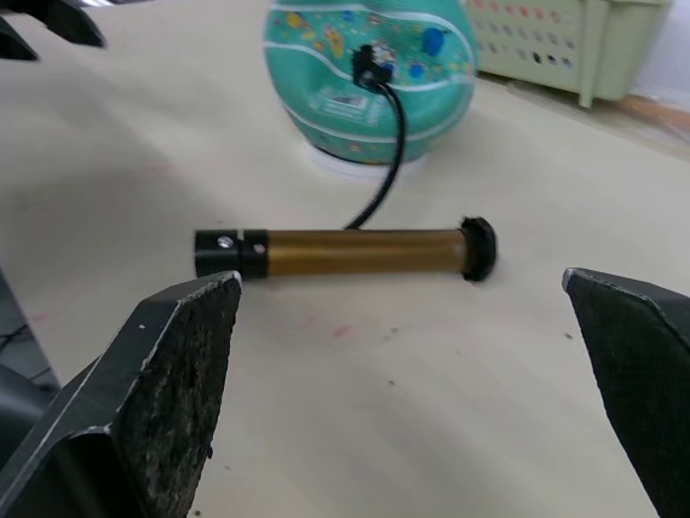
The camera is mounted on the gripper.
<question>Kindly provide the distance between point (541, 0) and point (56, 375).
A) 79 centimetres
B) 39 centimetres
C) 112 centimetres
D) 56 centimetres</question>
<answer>D</answer>
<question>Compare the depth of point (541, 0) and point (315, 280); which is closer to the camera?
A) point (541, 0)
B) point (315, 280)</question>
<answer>B</answer>
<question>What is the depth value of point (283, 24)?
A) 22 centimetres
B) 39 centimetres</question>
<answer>B</answer>
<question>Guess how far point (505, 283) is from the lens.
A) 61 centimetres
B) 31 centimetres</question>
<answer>B</answer>
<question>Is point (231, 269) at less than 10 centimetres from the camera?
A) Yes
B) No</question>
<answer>B</answer>
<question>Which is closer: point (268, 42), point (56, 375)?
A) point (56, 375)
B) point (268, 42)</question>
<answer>A</answer>
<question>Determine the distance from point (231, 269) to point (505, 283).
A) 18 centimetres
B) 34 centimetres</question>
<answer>A</answer>
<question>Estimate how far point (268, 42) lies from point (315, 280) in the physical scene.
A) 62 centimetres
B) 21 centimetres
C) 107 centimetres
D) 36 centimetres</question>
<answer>B</answer>
